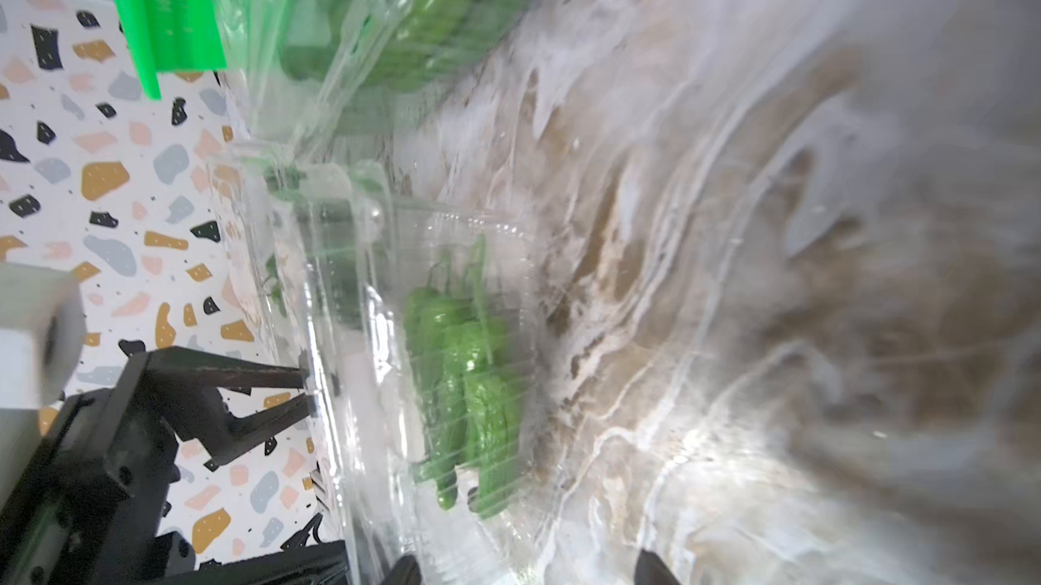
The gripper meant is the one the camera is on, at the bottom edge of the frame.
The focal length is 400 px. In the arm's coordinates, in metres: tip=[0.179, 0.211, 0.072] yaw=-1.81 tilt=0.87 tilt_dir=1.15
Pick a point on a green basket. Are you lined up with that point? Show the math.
Green basket: at (168, 19)
Where the gripper would land if lowered vertically: (673, 471)
Gap right in the picture ≈ -0.325 m
Gap up in the picture ≈ 0.181 m
Picture right, in the arm's axes = (cos(yaw), sin(yaw)) = (cos(-1.81), sin(-1.81)) = (-0.237, -0.972)
Picture up, in the arm's axes = (-sin(yaw), cos(yaw)) = (0.972, -0.237)
Move = gap right × picture right + gap up × picture up = -0.325 × (-0.237, -0.972) + 0.181 × (0.972, -0.237) = (0.253, 0.273) m
New position = tip + move = (0.179, 0.211) + (0.253, 0.273) = (0.432, 0.484) m
Distance to move = √(0.253² + 0.273²) = 0.372 m
Lined up (within 0.02 m)? 0.372 ≥ 0.02, so no
